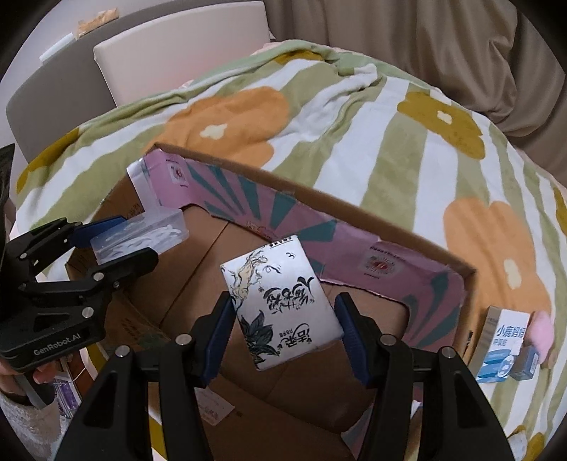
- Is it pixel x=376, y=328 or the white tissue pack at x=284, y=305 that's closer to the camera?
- pixel x=376, y=328
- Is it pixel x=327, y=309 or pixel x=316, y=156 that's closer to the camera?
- pixel x=327, y=309
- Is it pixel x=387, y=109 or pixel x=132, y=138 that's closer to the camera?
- pixel x=132, y=138
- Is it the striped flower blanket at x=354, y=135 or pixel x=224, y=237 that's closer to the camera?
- pixel x=224, y=237
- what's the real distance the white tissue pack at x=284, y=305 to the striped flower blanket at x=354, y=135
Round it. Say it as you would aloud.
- thirteen inches
